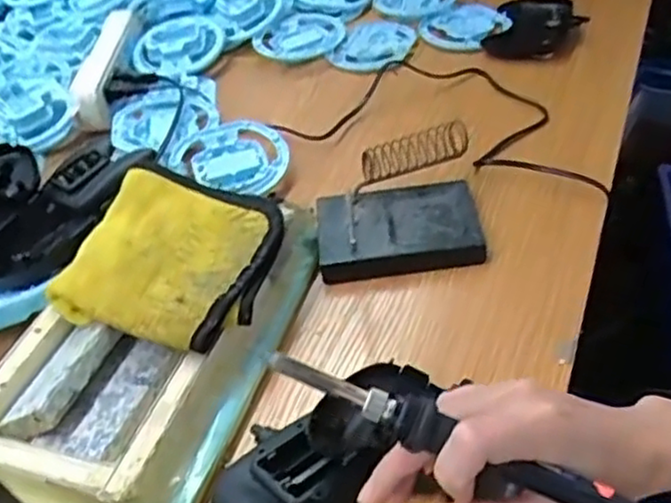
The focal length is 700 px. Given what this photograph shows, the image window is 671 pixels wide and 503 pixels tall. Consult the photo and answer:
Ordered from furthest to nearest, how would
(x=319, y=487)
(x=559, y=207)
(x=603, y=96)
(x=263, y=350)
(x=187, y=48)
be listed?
1. (x=187, y=48)
2. (x=603, y=96)
3. (x=559, y=207)
4. (x=263, y=350)
5. (x=319, y=487)

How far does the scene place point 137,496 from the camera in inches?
15.40

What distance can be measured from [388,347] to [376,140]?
0.27 m

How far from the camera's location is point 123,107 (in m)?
0.75

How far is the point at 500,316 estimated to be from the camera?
0.51 m

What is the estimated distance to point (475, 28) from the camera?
825mm

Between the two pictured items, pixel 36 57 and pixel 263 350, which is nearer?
pixel 263 350

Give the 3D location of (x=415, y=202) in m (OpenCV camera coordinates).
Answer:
(0.068, -0.041, 0.581)

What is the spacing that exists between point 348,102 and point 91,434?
0.48 m

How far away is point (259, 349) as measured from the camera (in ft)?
1.65

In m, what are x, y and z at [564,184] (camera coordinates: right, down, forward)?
(0.195, -0.056, 0.577)

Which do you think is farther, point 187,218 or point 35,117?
point 35,117

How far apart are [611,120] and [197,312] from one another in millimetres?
479

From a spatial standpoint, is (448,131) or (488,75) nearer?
(448,131)

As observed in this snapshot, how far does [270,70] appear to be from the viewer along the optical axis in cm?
82.0

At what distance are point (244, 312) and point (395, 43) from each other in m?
0.47

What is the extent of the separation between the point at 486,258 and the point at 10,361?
346 mm

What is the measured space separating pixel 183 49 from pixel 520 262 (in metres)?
0.47

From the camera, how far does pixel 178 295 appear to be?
472 millimetres

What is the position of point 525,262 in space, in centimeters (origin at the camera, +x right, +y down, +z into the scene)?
(15.0, 0.9, 53.7)

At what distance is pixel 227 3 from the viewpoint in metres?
0.86

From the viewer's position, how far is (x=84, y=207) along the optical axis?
58.9cm

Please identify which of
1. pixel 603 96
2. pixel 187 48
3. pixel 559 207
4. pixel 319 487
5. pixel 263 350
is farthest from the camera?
pixel 187 48
